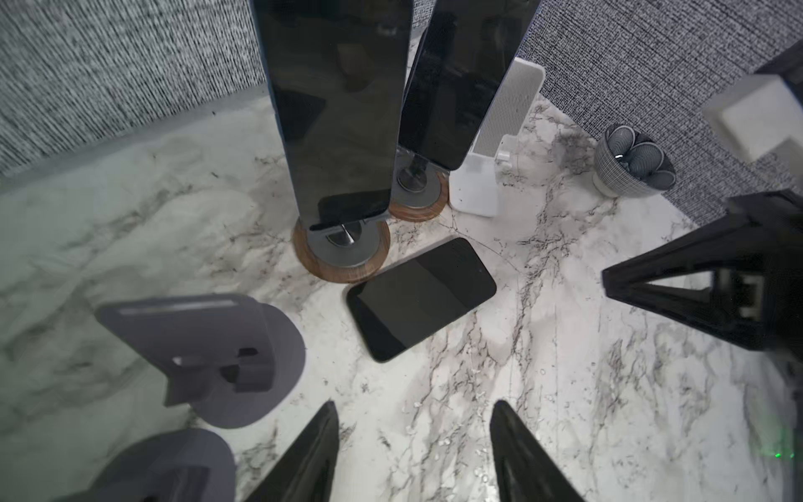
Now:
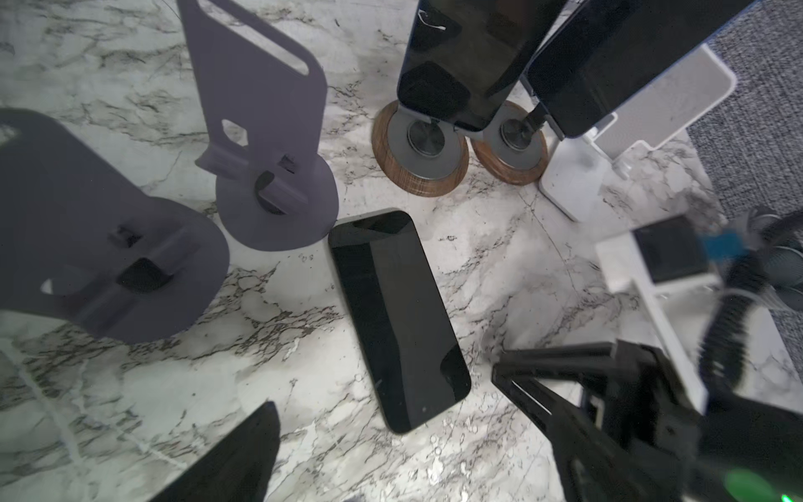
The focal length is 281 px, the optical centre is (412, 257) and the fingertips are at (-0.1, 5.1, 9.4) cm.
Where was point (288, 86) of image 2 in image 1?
[221, 317]
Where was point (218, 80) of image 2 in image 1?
[158, 341]
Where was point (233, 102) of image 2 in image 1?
[178, 345]
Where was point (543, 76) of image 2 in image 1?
[406, 138]
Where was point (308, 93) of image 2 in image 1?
[243, 312]
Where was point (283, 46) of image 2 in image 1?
[206, 300]
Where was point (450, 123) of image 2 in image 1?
[359, 219]
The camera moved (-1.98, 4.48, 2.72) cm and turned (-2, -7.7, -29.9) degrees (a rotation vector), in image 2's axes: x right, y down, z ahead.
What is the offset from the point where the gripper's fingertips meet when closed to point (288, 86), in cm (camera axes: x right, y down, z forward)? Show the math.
In image 1: (221, 317)
Lens distortion: small, but non-square pixels can throw off triangulation
Depth by eye: about 11.7 cm
Right of the camera: about -5.2 cm
Down from the camera: about -6.7 cm
Offset = (right, down, depth) - fingertips = (-5.2, -6.7, 11.7) - (-0.1, 5.1, 9.4) = (-5.1, -11.8, 2.3) cm
Would the fingertips close on that exact spot? no
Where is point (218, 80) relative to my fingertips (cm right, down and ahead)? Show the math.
In image 1: (158, 341)
Lens distortion: small, but non-square pixels can throw off triangulation
Depth by eye: about 12.4 cm
Right of the camera: about -8.6 cm
Down from the camera: about -7.4 cm
Offset = (right, down, depth) - fingertips = (-8.6, -7.4, 12.4) - (-0.1, 5.1, 9.4) = (-8.5, -12.5, 3.0) cm
Would the fingertips close on that exact spot? no
